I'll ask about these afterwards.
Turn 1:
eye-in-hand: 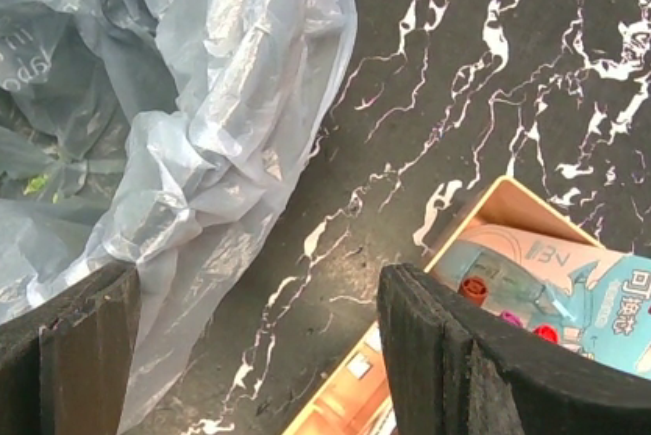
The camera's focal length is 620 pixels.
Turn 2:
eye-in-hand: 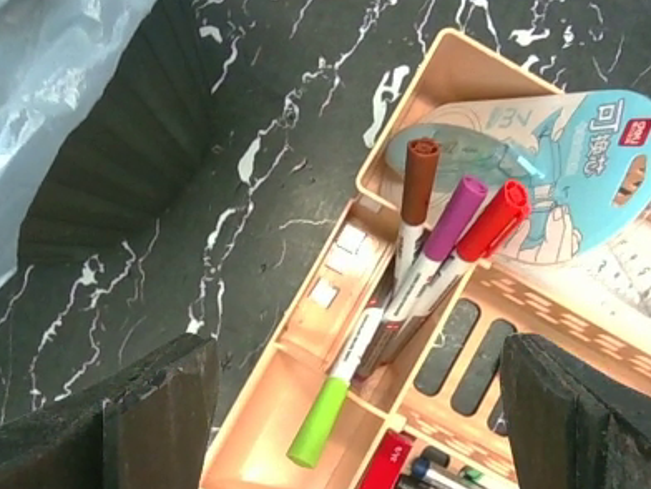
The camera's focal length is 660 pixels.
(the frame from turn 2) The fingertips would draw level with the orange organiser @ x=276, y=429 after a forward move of 66 mm.
